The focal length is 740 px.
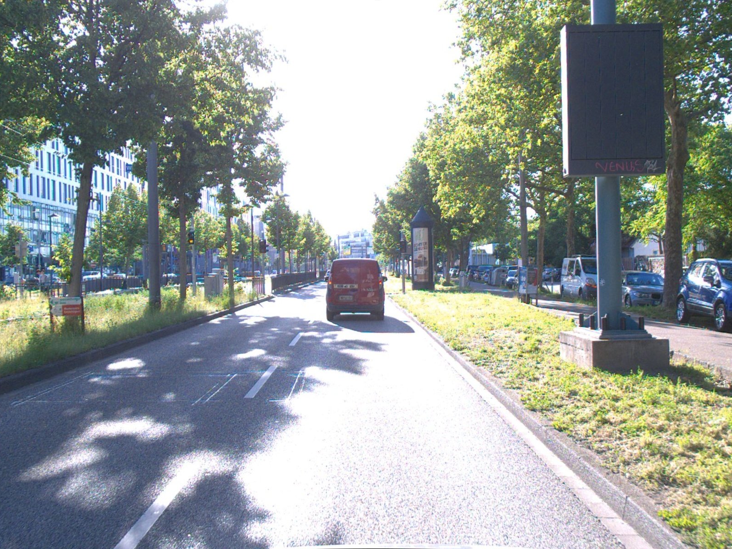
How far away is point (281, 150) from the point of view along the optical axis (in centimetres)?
3548

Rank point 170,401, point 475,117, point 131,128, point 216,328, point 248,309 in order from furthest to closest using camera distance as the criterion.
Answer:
point 248,309
point 475,117
point 216,328
point 131,128
point 170,401

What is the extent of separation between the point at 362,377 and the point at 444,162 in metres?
24.2

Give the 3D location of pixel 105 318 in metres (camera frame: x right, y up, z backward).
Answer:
(-6.64, -1.06, -18.92)

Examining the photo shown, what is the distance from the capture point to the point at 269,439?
260 inches

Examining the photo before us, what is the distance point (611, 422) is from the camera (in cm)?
657

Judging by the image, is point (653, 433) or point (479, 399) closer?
point (653, 433)

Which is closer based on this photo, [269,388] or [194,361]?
[269,388]

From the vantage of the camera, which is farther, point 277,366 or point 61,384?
point 277,366

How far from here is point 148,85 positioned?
14.8 meters

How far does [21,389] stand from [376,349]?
6323 millimetres

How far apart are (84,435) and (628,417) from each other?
4.98 meters

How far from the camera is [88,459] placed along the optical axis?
6.03 metres

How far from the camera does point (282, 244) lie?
179 feet

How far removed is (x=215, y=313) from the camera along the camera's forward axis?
22.9 m

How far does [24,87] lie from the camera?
12.2m

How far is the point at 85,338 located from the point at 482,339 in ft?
24.0

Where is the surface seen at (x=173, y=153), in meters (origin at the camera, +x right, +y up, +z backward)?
(-6.17, 3.68, -23.67)

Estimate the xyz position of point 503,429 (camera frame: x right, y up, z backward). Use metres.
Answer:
(1.33, -1.42, -7.09)

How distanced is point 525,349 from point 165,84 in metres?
7.98

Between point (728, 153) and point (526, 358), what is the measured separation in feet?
123

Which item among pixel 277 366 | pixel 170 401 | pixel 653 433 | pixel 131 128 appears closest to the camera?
pixel 653 433

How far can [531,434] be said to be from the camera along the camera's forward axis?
695 centimetres
